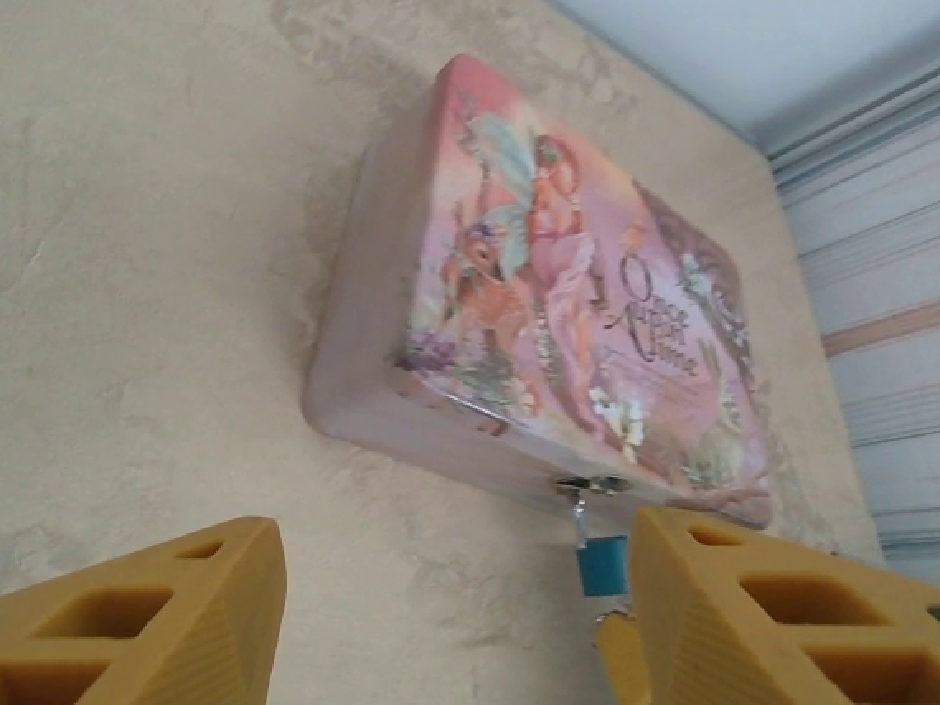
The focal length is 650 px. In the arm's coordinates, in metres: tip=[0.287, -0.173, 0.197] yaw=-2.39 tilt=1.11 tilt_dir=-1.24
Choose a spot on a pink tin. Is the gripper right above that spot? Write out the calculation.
Pink tin: at (530, 329)
Going straight down, the gripper lands at: (112, 600)
Gap right in the picture ≈ 0.117 m
Gap up in the picture ≈ 0.107 m
Picture right, in the arm's axes = (cos(yaw), sin(yaw)) = (cos(-2.39), sin(-2.39)) = (-0.731, -0.683)
Picture up, in the arm's axes = (-sin(yaw), cos(yaw)) = (0.683, -0.731)
Move = gap right × picture right + gap up × picture up = 0.117 × (-0.731, -0.683) + 0.107 × (0.683, -0.731) = (-0.012, -0.158) m
New position = tip + move = (0.287, -0.173) + (-0.012, -0.158) = (0.275, -0.331) m
Length of the move = √((-0.012)² + (-0.158)²) = 0.158 m
Lined up (within 0.02 m)? 0.158 ≥ 0.02, so no
